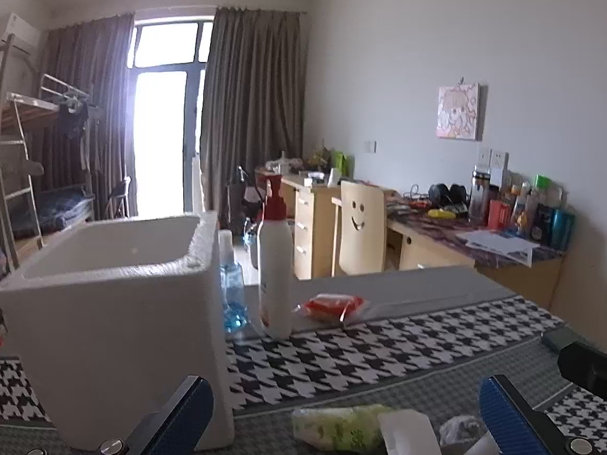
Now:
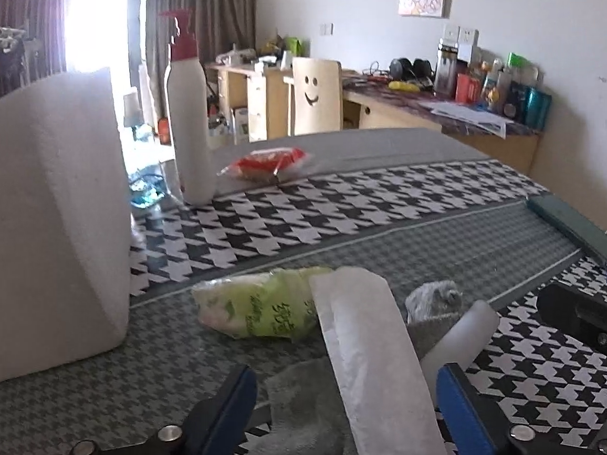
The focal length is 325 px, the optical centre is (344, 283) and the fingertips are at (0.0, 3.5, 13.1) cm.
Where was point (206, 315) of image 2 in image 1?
[303, 433]
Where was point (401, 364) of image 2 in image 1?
out of view
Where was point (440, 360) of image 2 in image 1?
out of view
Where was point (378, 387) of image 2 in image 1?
out of view
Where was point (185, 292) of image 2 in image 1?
[278, 413]
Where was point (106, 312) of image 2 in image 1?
[228, 423]
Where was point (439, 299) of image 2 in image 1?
[463, 429]
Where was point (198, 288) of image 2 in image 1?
[297, 415]
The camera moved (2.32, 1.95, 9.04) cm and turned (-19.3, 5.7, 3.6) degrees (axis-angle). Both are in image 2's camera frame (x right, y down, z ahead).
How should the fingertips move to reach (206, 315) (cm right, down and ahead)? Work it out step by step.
In image 1: (303, 433)
Lens distortion: too large to triangulate
Estimated depth: about 16.5 cm
Right of the camera: about -7.5 cm
Down from the camera: about 1.7 cm
Offset = (right, down, depth) - fingertips = (-7.5, 1.7, 16.5) - (0.0, 3.5, 13.1) = (-7.5, -1.8, 3.4) cm
Would closing now pinch that exact spot? no
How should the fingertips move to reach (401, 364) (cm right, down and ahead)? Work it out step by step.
In image 1: out of view, so can't triangulate
Estimated depth: about 13.0 cm
Right of the camera = (x - centre x) * depth / focal length = (401 - 344) * 13.0 / 325 = 2.3 cm
Down from the camera = (y - centre y) * depth / focal length = (364 - 283) * 13.0 / 325 = 3.2 cm
Offset = (right, down, depth) - fingertips = (2.3, 3.2, 13.0) - (0.0, 3.5, 13.1) = (2.3, -0.3, -0.1) cm
Would closing now pinch that exact spot? maybe
